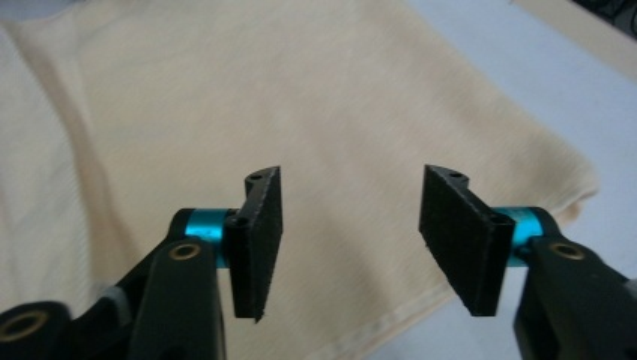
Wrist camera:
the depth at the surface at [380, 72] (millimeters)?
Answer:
250 millimeters
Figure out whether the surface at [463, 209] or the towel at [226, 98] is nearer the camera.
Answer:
the surface at [463, 209]
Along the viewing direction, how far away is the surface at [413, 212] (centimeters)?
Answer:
19.4 centimeters
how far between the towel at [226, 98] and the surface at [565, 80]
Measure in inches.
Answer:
10.0 inches
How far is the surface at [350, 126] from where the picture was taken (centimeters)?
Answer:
22.5 centimeters
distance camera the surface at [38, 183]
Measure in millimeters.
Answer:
209 millimeters
